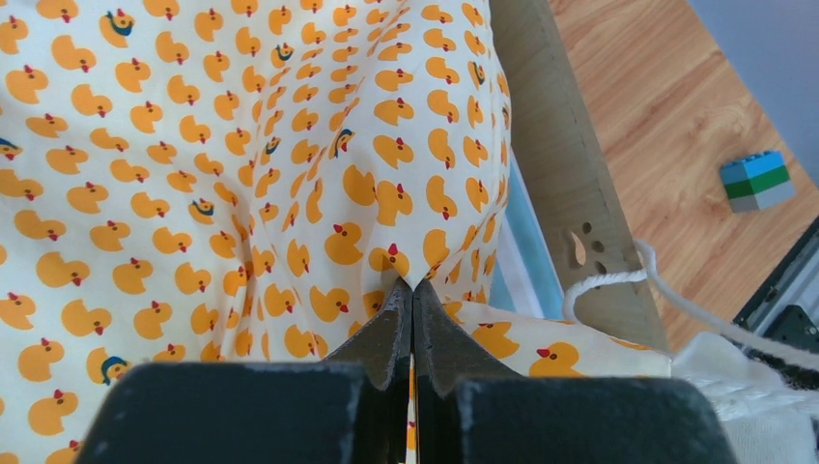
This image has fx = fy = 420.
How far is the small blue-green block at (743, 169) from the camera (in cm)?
48.0
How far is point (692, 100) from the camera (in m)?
0.518
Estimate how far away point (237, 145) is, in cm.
26.5
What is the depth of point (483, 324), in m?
0.140
